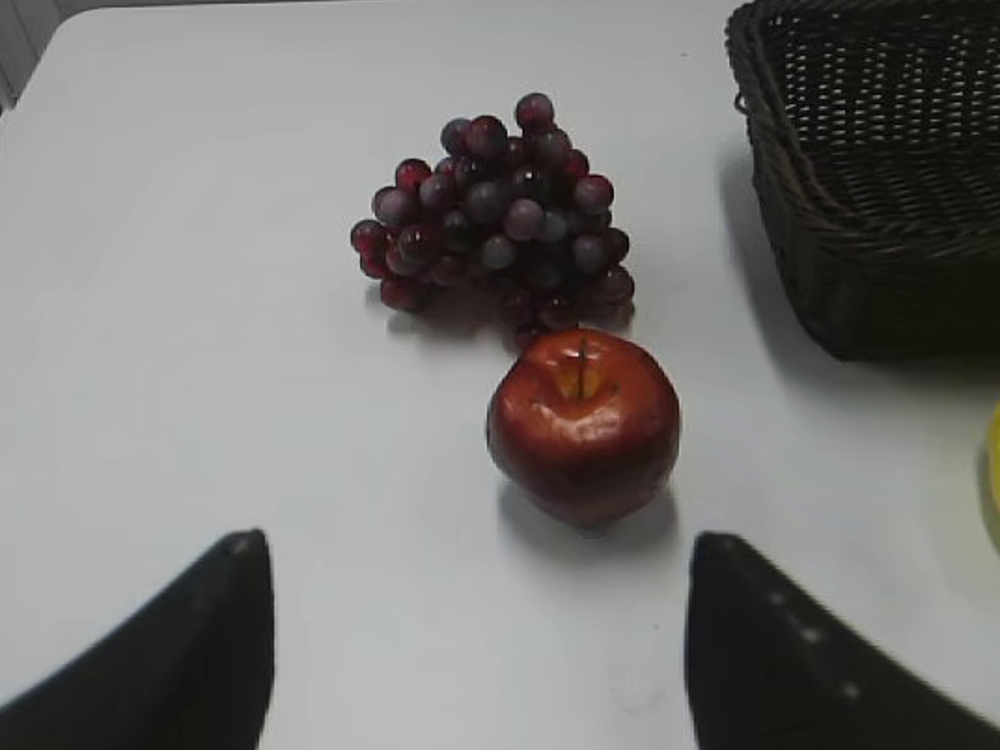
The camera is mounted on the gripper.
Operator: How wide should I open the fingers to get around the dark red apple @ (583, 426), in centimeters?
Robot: 7.4cm
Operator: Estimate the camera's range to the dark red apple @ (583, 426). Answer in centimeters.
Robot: 33.7cm
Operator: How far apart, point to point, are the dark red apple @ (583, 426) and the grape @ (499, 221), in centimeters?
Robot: 13.5cm
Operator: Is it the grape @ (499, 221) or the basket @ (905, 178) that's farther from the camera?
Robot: The basket
